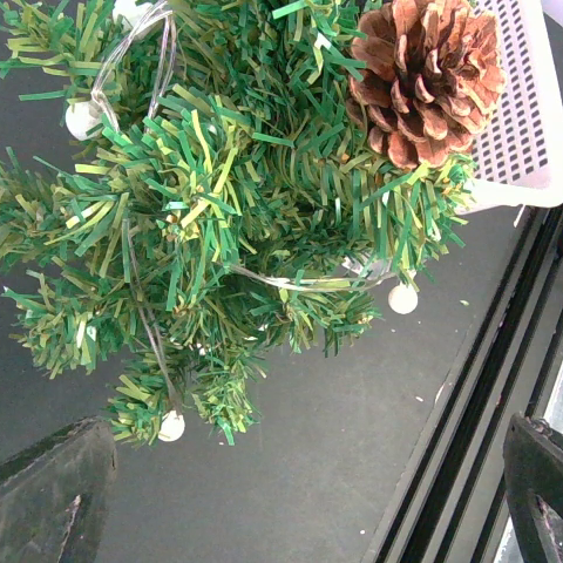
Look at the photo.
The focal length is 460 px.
<question>how far from the pine cone are the gripper tips right now
Give it in centimetres. No need to be exact. Answer in JSON.</question>
<answer>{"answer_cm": 9}</answer>
